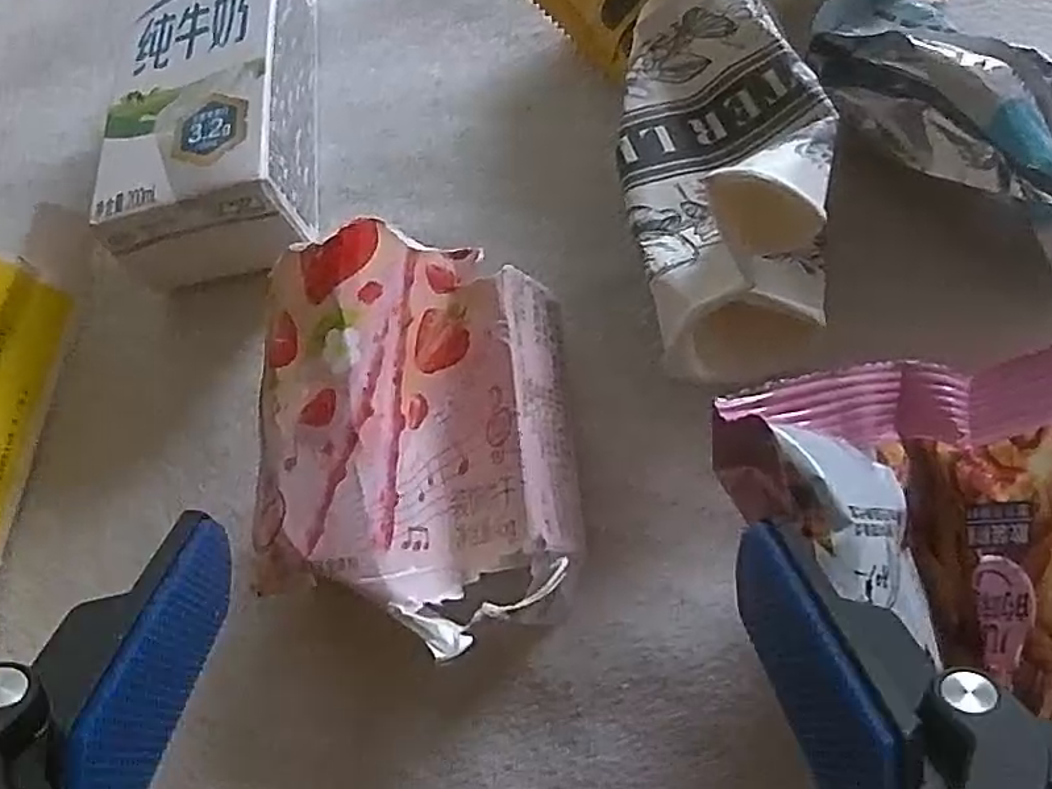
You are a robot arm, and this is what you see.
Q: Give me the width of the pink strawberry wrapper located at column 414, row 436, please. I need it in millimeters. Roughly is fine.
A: 65
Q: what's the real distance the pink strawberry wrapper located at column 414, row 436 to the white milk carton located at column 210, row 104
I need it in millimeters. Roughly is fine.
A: 105
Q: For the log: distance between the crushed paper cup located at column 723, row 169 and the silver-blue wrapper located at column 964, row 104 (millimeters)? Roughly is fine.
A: 63
